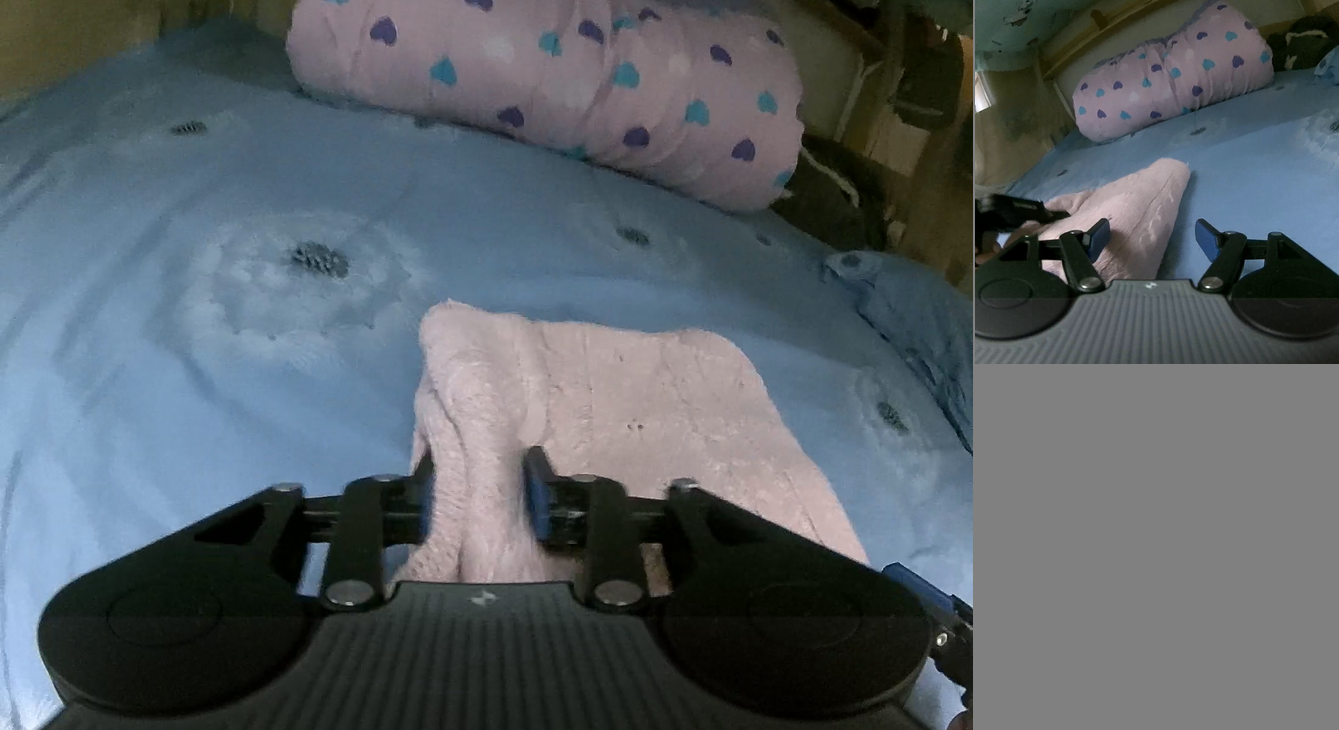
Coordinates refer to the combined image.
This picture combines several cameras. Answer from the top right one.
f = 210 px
What's the distance from my viewpoint to the dark bag @ (1305, 42)?
A. 415 millimeters
B. 626 millimeters
B
Give me the range from the camera to the surface at (1328, 184).
A. 274 millimeters
B. 183 millimeters
C. 122 millimeters
B
Under 80 millimeters from the camera, the surface at (1287, 200)?
A. Yes
B. No
B
Which is closer: the surface at (1149, 98), the surface at (1228, 40)?
A. the surface at (1228, 40)
B. the surface at (1149, 98)
A
Tell me the distance between the dark bag @ (1305, 42) and the surface at (1017, 154).
A. 807 millimeters
B. 1757 millimeters
C. 8331 millimeters
D. 3826 millimeters
B
What is the true 3D distance from the surface at (1328, 184) to the surface at (1228, 40)?
A. 906 millimeters
B. 1331 millimeters
C. 420 millimeters
D. 617 millimeters
D
